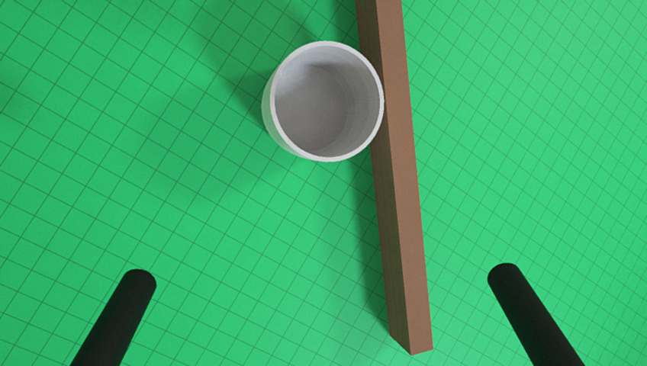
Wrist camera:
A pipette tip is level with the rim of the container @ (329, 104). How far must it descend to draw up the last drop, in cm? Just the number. 3.2
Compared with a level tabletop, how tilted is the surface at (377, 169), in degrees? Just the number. 90
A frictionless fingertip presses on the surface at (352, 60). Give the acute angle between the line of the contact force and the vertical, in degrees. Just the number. 89
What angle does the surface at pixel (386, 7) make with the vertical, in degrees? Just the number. 90
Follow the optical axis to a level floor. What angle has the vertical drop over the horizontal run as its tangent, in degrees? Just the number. 73
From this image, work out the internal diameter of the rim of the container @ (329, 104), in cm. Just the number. 4.1
